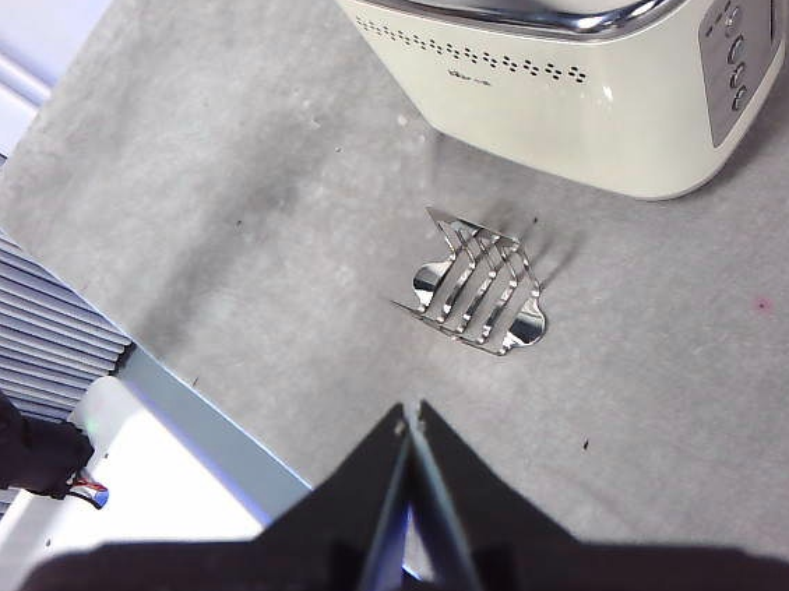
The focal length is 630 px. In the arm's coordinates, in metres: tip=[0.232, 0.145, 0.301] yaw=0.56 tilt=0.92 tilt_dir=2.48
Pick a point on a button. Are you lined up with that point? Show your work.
Button: at (738, 48)
Where the gripper would land if lowered straight down: (620, 565)
Error right in the image: about 0.107 m
Error up in the image: about 0.231 m
Image right, in the arm's axes = (cos(yaw), sin(yaw)) = (cos(0.56), sin(0.56)) = (0.847, 0.531)
Image up, in the arm's axes = (-sin(yaw), cos(yaw)) = (-0.531, 0.847)
Move = error right * image right + error up * image up = 0.107 * (0.847, 0.531) + 0.231 * (-0.531, 0.847) = (-0.032, 0.252) m
Goal = tip + move = (0.232, 0.145) + (-0.032, 0.252) = (0.200, 0.397) m
Length of the move = sqrt((-0.032)^2 + 0.252^2) = 0.254 m
Lined up (within 0.02 m)? 0.254 >= 0.02, so no
